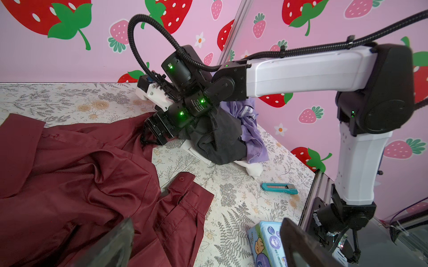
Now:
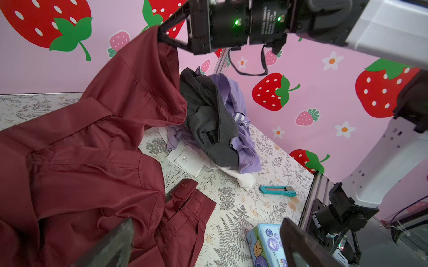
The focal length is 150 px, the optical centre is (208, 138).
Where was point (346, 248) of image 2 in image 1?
[345, 247]
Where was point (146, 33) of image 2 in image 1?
moved
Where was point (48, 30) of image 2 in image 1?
[45, 16]
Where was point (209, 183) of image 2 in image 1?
[211, 179]
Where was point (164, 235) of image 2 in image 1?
[164, 229]
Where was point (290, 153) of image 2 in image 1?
[292, 151]
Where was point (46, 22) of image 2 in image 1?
[44, 7]
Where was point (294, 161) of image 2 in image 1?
[295, 158]
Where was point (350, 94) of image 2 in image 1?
hidden
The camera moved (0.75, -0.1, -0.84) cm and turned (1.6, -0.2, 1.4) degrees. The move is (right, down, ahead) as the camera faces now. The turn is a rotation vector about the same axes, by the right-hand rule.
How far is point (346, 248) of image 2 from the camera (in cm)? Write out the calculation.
Same point in image 1: (345, 247)
Lens distortion: small, but non-square pixels can throw off triangulation
Depth by eye: about 42.0 cm
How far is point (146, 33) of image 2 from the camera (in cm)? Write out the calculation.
Same point in image 1: it moved, so can't triangulate
Depth by eye: about 25.0 cm
